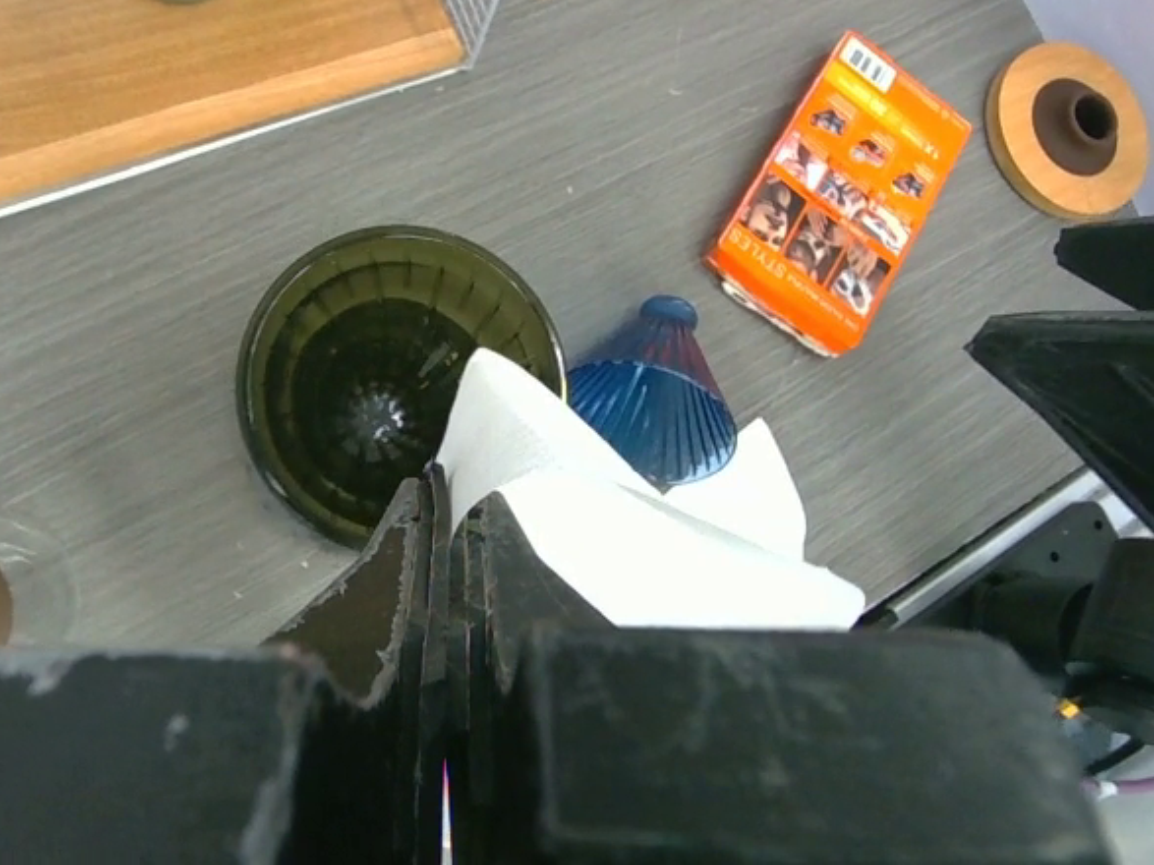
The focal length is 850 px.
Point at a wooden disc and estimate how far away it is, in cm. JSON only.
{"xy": [1074, 195], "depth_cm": 54.7}
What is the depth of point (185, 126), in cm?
42.6
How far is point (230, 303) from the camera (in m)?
0.429
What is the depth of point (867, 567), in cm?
48.6
